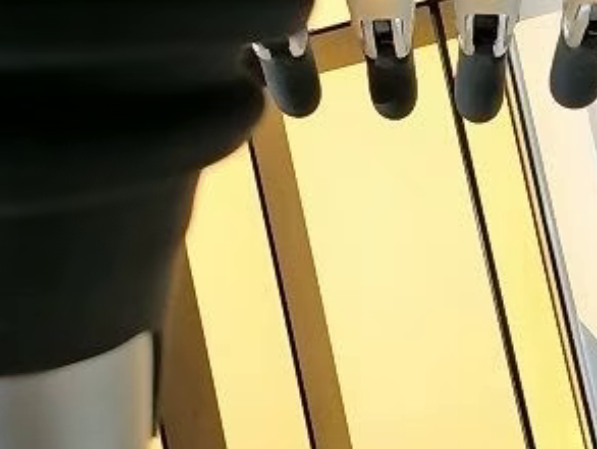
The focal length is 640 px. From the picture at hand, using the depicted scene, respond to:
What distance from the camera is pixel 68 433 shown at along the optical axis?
6.7 cm

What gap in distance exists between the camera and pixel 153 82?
0.189 ft

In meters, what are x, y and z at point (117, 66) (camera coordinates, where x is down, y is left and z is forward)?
(-0.012, 0.014, 0.055)

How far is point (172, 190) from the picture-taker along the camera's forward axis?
0.201 feet

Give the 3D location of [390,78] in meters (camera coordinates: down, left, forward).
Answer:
(-0.038, -0.024, 0.171)

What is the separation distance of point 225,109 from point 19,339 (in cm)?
2.8

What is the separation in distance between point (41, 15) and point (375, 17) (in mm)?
109

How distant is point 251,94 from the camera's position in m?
0.06

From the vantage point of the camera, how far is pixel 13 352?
62mm

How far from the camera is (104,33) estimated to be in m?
0.05

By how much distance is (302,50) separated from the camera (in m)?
0.16

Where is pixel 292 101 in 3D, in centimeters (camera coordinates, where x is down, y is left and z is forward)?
(-3.2, 0.1, 17.4)

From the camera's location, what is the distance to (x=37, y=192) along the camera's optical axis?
5.5 centimetres

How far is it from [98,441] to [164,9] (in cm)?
4.3

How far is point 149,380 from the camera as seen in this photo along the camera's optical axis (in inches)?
2.81
